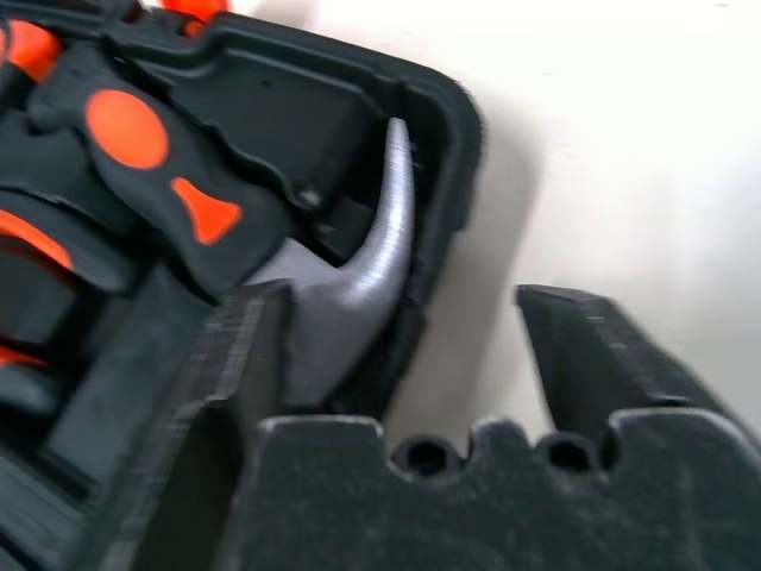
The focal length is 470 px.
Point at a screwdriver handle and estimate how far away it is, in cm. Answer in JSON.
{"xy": [226, 225], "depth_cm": 12.3}
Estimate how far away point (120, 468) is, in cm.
6.1
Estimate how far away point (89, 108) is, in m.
0.14
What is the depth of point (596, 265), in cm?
11.8
